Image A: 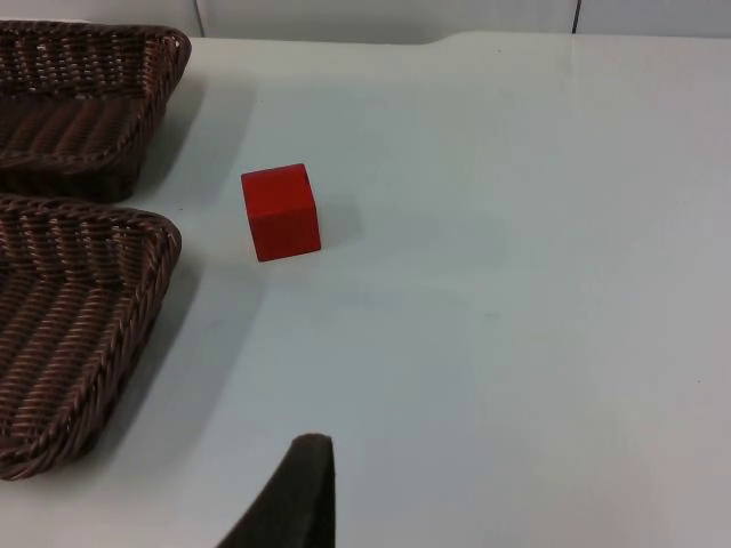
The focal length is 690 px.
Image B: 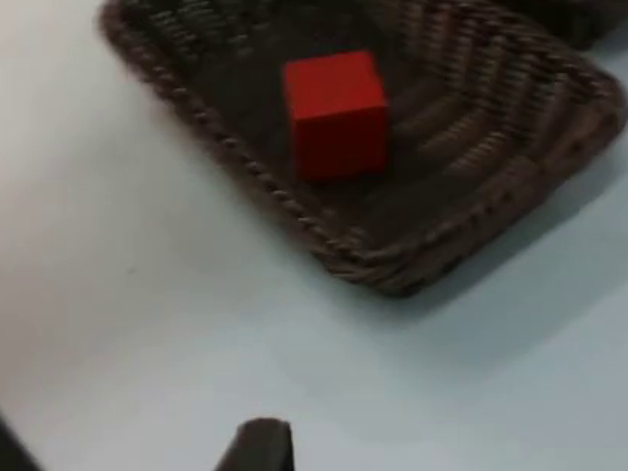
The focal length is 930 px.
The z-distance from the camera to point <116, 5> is 57 cm.
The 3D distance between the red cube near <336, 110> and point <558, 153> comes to 12 cm.
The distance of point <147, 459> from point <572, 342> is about 21 cm.
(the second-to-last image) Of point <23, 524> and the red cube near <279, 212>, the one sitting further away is the red cube near <279, 212>.
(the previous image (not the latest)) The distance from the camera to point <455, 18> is 72 cm.
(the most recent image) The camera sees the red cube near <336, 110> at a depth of 50 cm.
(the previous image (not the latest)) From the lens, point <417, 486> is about 40 cm away.
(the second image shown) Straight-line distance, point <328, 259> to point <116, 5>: 24 cm.
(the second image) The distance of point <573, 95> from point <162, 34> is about 26 cm.
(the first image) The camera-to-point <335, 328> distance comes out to 48 cm.
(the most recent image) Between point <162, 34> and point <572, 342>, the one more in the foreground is point <572, 342>.
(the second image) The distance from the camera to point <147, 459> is 43 cm.
